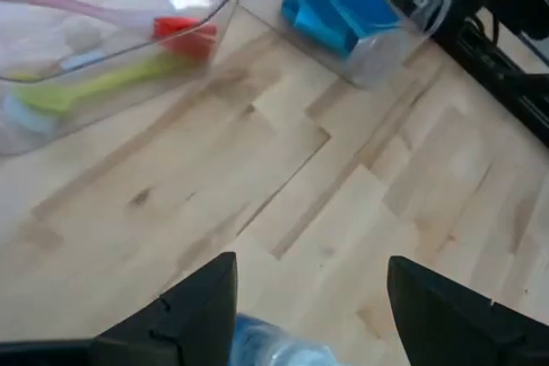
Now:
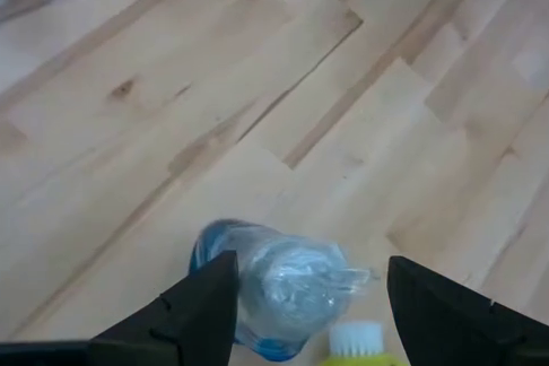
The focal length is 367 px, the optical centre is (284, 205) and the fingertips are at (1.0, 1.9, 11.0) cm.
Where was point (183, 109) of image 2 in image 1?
[190, 212]
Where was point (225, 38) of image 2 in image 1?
[223, 153]
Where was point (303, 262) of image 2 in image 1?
[308, 360]
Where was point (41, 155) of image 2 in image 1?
[73, 254]
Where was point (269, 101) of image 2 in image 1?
[260, 202]
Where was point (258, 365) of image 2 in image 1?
out of view
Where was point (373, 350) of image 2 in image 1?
out of view
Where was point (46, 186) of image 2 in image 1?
[77, 281]
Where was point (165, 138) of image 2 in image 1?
[175, 237]
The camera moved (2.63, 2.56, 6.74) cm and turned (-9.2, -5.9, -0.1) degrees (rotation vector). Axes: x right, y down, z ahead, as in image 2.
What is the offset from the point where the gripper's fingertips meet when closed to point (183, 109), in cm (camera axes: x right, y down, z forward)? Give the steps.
Match in image 1: (190, 212)
Lens distortion: small
Without the rotation = (190, 212) rotated by (9.2, 5.9, 0.1) degrees = (229, 153)
Shift in x = 229 - 183 = 46 px
Pixels from centre = 229 - 284 = -55 px
Depth = (focal length * move right - pixels from centre * move ahead) / shift = (367 * 2.63 - (-55) * 6.74) / 46 = (965.21 - (-370.7)) / 46 = 1335.91 / 46 = 29.0 cm
Right of the camera = (x - centre x) * depth / focal length = (183 - 284) * 29.0 / 367 = -8.0 cm
Down from the camera = (y - centre y) * depth / focal length = (109 - 205) * 29.0 / 367 = -7.6 cm
From the fingertips = (right, down, depth) - fingertips = (-8.0, -7.6, 29.0) - (1.0, 1.9, 11.0) = (-9.0, -9.5, 18.0) cm
Between the fingers? no
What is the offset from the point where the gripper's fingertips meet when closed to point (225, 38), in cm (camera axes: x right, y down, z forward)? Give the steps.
Match in image 1: (223, 153)
Lens distortion: small
Without the rotation = (223, 153) rotated by (9.2, 5.9, 0.1) degrees = (260, 92)
Shift in y = 92 - 38 = 54 px
Pixels from centre = 92 - 205 = -113 px
Depth = (focal length * move down - pixels from centre * move ahead) / shift = (367 * 2.56 - (-113) * 6.74) / 54 = (939.52 - (-761.62)) / 54 = 1701.14 / 54 = 31.5 cm
Right of the camera = (x - centre x) * depth / focal length = (225 - 284) * 31.5 / 367 = -5.1 cm
Down from the camera = (y - centre y) * depth / focal length = (38 - 205) * 31.5 / 367 = -14.3 cm
From the fingertips = (right, down, depth) - fingertips = (-5.1, -14.3, 31.5) - (1.0, 1.9, 11.0) = (-6.1, -16.2, 20.5) cm
Between the fingers? no
